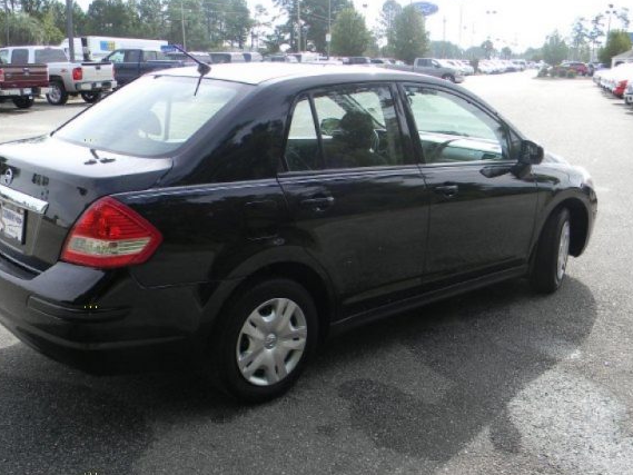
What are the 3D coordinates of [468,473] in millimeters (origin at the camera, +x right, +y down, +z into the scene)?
(667, 1032, 3208)

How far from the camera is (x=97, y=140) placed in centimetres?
391

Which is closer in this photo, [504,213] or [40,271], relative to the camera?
[40,271]

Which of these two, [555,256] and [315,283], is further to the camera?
[555,256]

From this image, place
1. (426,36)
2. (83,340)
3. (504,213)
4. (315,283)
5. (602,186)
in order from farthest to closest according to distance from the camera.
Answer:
(426,36) → (602,186) → (504,213) → (315,283) → (83,340)

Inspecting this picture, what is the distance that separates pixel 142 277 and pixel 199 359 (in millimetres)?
523

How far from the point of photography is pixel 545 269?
17.9ft

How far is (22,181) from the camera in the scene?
3559 mm

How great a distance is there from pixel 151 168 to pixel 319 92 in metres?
1.10

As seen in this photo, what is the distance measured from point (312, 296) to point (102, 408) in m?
1.21

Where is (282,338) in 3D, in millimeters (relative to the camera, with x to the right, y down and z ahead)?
(-176, 517, 3742)

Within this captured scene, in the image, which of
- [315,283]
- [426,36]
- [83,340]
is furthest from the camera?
[426,36]

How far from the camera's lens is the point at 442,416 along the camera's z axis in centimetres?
370

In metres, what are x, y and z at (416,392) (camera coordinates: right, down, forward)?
(0.54, 0.84, 3.97)

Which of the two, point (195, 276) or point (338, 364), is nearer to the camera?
point (195, 276)

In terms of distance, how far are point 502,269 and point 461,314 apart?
0.43m

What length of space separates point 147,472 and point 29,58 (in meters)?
25.3

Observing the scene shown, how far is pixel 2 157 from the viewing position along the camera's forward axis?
3805 millimetres

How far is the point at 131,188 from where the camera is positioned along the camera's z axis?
10.6ft

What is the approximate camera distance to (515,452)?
11.1ft

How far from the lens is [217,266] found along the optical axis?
3.38 m

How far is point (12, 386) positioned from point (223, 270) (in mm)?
1412

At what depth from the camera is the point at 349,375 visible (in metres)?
4.17
